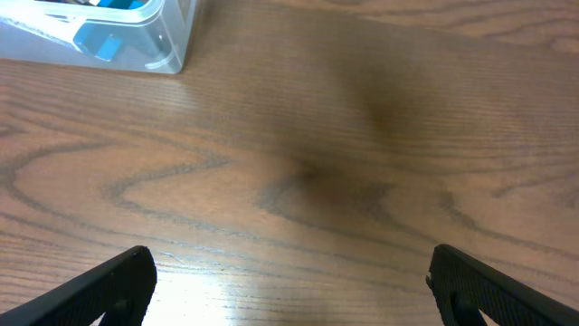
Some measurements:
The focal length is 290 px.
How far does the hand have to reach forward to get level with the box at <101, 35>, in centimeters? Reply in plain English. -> Only counting the approach direction, the box at <101, 35> is forward of the fingertip plane by 17.1 cm.
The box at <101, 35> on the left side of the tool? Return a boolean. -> True
